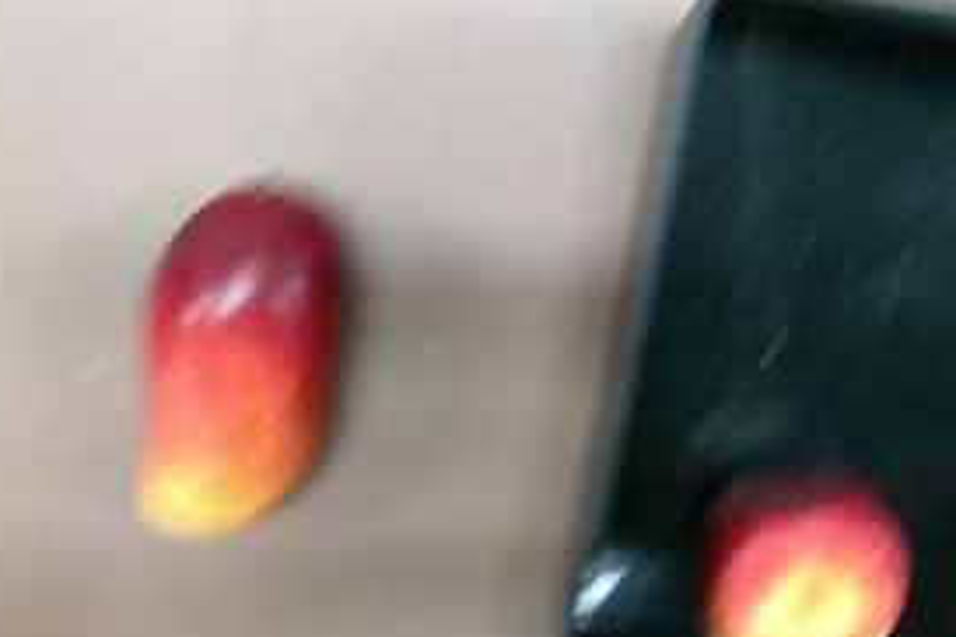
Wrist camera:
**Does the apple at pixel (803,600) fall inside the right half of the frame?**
yes

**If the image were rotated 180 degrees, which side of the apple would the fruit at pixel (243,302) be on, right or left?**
right

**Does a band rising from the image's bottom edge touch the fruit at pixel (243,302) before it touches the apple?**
no

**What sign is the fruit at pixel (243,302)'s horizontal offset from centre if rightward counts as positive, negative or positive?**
negative

